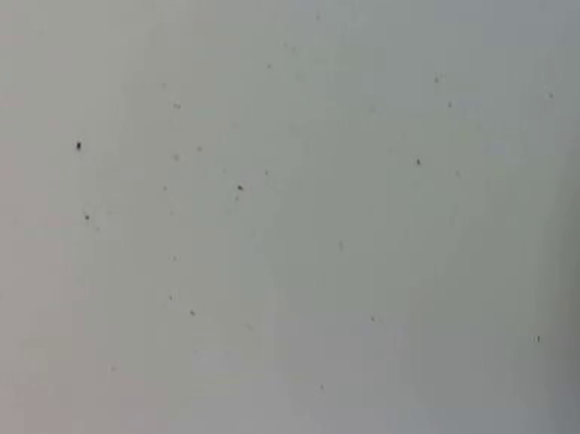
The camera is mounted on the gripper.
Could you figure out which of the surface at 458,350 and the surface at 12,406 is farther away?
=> It would be the surface at 458,350.
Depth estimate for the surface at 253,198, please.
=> I'd estimate 21.8 cm.
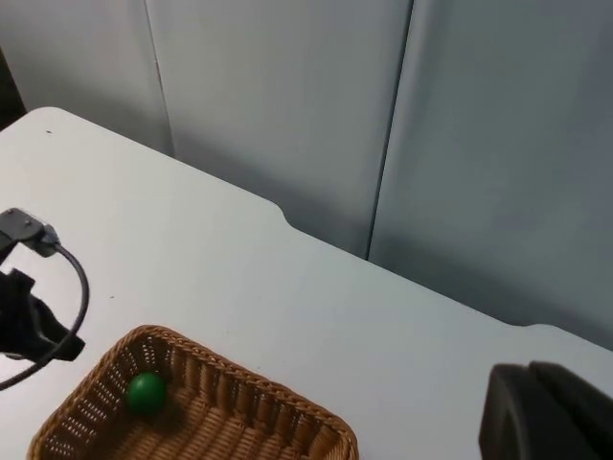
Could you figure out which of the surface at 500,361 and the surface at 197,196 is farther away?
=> It would be the surface at 197,196.
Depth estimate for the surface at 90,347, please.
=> I'd estimate 72.9 cm.
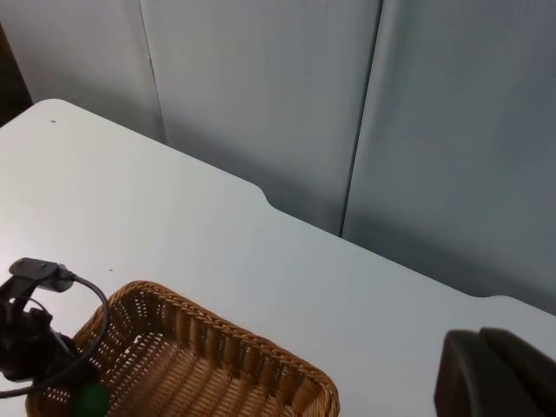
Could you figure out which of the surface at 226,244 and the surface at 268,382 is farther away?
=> It would be the surface at 226,244.
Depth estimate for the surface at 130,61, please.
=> I'd estimate 96.2 cm.
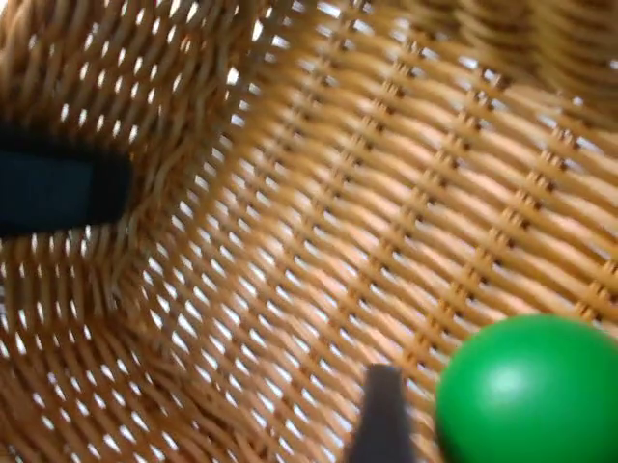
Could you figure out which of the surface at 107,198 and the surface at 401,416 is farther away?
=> It would be the surface at 107,198.
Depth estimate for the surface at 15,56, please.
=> I'd estimate 14.8 cm.
